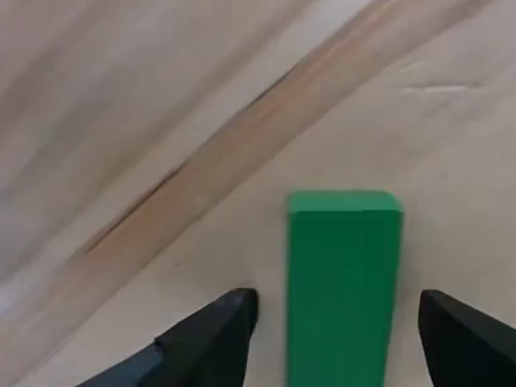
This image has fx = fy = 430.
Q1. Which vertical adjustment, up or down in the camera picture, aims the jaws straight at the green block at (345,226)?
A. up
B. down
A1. A. up

